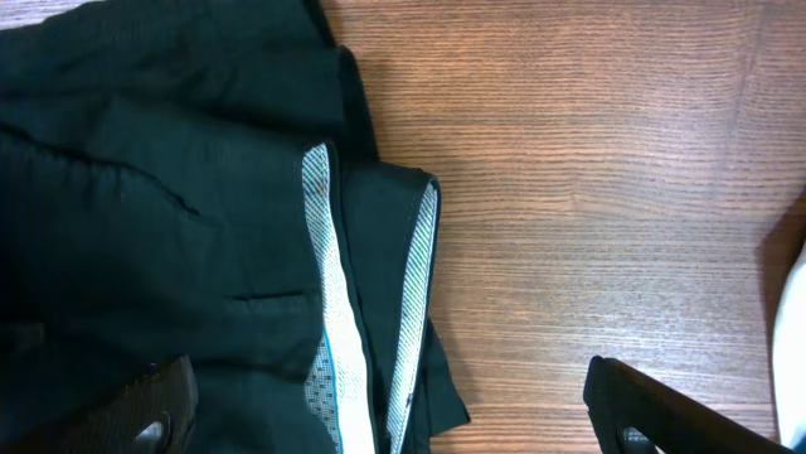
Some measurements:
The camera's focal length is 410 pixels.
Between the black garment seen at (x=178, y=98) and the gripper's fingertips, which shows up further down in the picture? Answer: the gripper's fingertips
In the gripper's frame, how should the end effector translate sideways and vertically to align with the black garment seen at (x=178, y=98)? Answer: 11.6 cm left, 4.3 cm up
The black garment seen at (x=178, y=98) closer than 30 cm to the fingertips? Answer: yes
